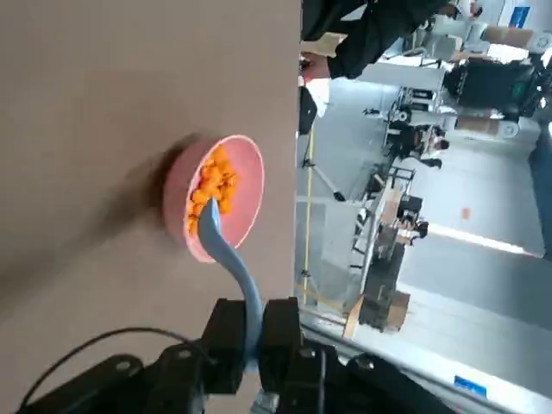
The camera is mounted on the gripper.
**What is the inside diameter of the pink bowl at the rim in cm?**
13.2 cm

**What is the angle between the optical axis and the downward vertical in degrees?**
68 deg

